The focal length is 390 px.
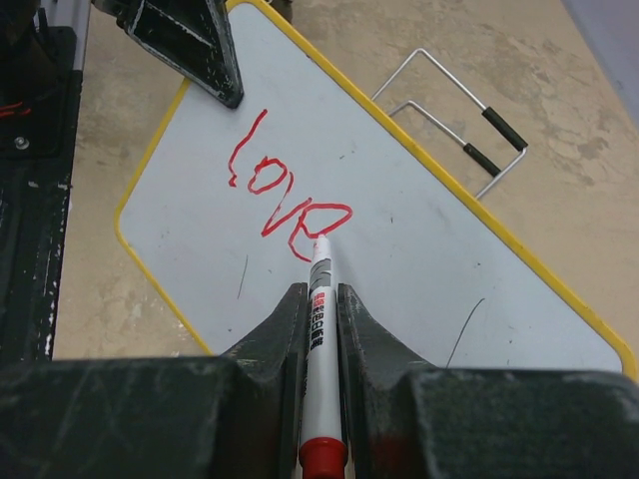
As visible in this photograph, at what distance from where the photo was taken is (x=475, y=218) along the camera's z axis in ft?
0.622

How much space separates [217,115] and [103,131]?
0.282 metres

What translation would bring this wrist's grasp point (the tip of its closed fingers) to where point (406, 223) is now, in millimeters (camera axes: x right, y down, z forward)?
(43, -30, 55)

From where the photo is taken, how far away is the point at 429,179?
0.646 feet

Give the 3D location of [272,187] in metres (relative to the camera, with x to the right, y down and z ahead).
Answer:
(-0.033, -0.035, 0.238)

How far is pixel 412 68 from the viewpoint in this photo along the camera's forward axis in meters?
0.526

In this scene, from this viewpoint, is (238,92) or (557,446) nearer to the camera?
(557,446)

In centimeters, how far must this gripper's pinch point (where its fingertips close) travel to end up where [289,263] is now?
9.4

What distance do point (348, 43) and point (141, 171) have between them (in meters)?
0.376

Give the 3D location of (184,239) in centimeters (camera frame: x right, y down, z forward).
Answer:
(-10.0, -0.4, 27.4)

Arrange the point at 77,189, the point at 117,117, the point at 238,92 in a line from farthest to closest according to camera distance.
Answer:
the point at 117,117 > the point at 77,189 > the point at 238,92

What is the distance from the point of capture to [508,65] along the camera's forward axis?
0.544 m

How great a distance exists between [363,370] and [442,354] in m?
0.144

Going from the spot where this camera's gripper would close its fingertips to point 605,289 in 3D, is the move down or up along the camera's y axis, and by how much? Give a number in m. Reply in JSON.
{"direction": "down", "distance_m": 0.030}

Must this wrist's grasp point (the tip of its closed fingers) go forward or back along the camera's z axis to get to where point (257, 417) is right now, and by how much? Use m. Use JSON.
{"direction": "back", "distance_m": 0.102}

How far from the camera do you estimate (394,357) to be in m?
0.083

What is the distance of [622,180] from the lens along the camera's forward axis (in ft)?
1.571

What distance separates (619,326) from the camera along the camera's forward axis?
0.401 metres

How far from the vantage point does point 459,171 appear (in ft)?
1.526

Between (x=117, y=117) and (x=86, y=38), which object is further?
(x=86, y=38)

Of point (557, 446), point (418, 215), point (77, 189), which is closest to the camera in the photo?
point (557, 446)

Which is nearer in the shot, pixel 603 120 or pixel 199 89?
pixel 199 89

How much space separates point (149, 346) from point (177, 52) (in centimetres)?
25.4

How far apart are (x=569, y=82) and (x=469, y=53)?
0.471 ft

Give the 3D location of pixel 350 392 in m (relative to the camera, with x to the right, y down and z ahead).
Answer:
(0.005, 0.029, 0.076)

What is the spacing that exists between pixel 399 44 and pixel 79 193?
1.471 ft

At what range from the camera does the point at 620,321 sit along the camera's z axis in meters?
0.404
